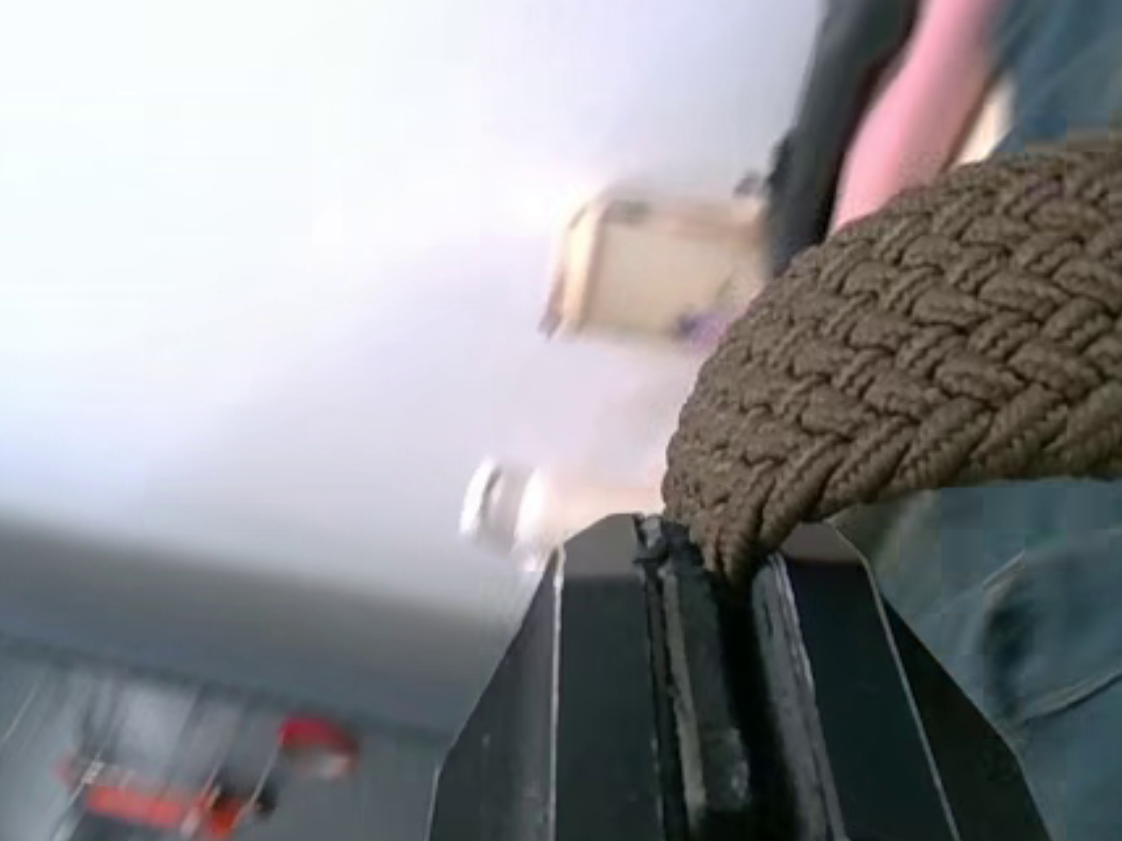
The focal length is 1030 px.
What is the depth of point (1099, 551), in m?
0.284
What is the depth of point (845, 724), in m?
0.062
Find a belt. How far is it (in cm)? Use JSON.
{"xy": [1118, 297], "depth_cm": 6.8}
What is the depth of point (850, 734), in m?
0.061
